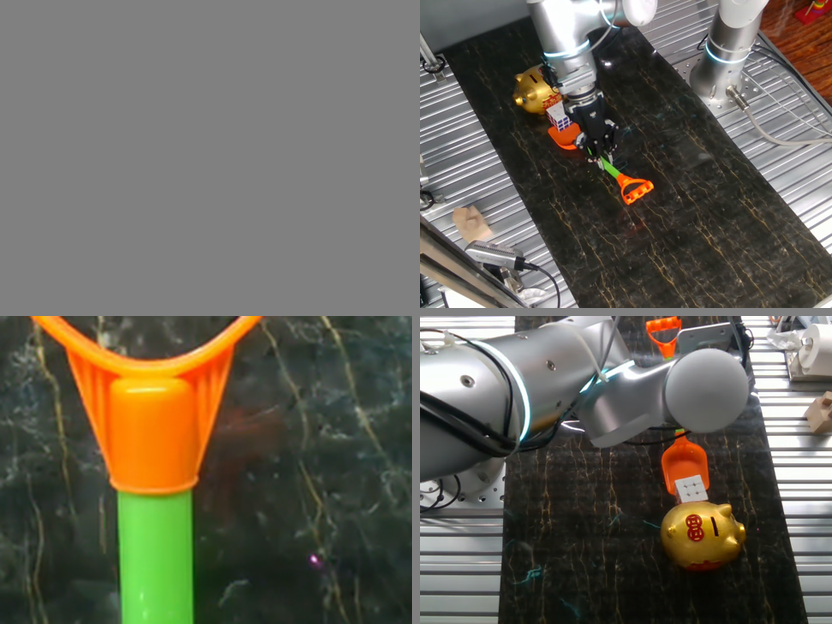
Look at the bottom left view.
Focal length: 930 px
camera range to the spot at [251, 521]:
345 millimeters
camera range to the spot at [249, 397]:
350 millimeters
camera range to the spot at [77, 457]:
351 millimeters
camera range to the spot at [60, 455]:
351 millimeters
camera range to the spot at [313, 488]:
345 millimeters
camera range to the spot at [42, 511]:
349 millimeters
Euclidean the spot at [381, 437]–the spot at [313, 488]:
32 millimeters
